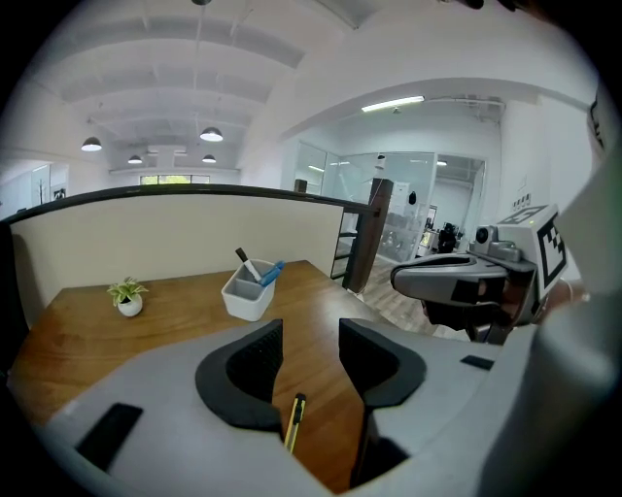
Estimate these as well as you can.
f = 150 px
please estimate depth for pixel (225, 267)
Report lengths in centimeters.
About 47.2 centimeters.
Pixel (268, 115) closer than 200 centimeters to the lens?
No.
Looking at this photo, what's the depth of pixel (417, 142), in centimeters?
About 212.5 centimeters.
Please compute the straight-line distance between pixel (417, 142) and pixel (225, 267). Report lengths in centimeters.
About 360.2 centimeters.
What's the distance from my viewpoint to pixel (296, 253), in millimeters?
About 654 millimeters.
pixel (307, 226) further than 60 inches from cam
No.
